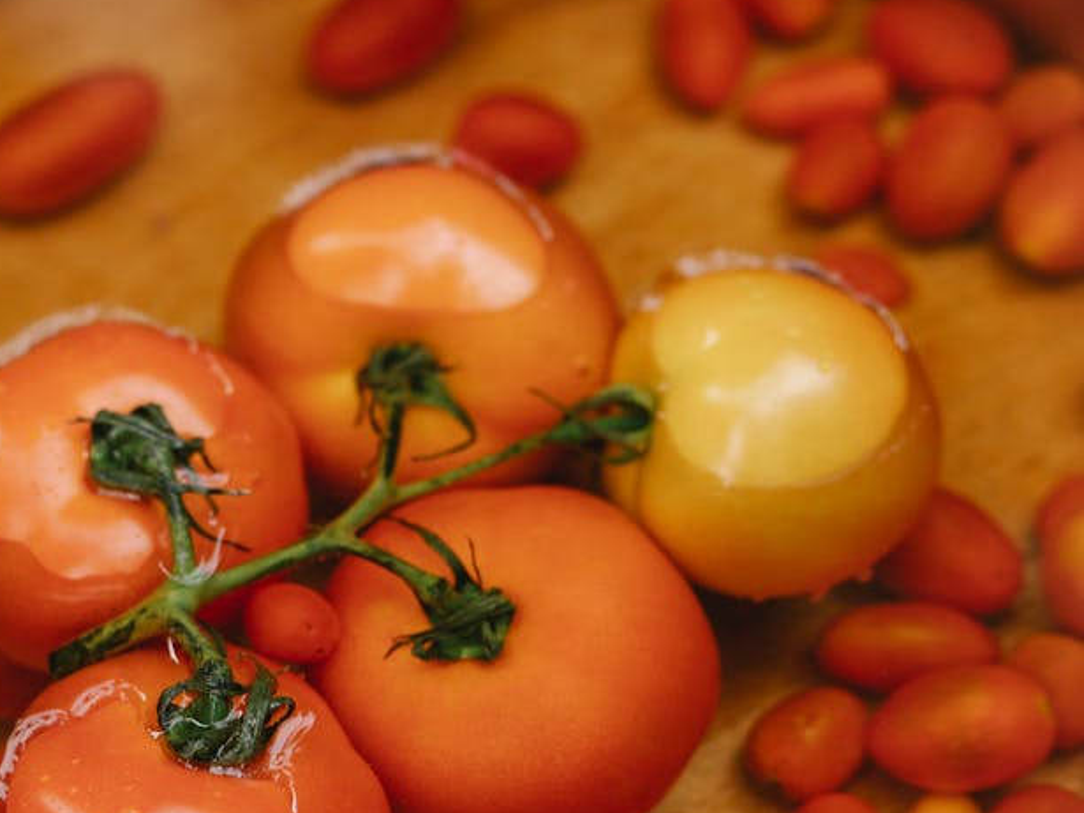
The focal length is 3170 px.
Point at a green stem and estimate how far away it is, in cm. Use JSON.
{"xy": [348, 535], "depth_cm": 50.1}
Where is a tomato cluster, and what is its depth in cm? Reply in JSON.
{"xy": [413, 570], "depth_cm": 49.5}
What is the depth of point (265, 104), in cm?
64.4
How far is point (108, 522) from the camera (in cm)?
50.7
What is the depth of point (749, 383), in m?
0.52
